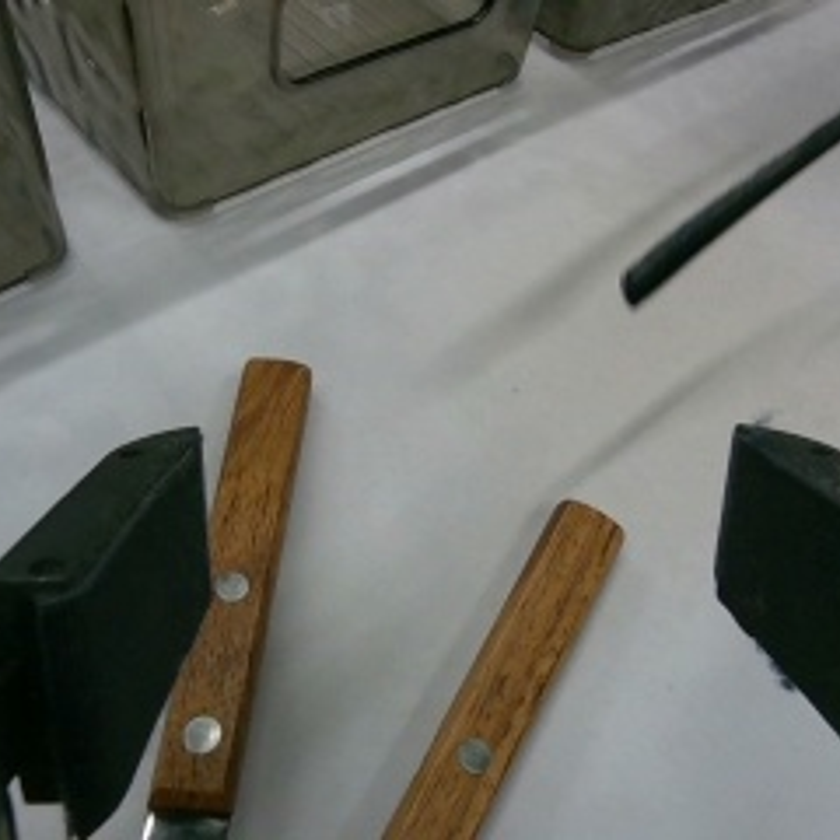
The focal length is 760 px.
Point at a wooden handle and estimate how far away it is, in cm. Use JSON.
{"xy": [544, 617], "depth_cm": 15.2}
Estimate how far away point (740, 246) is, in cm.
24.5
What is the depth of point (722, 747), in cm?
15.3
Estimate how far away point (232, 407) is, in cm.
18.1
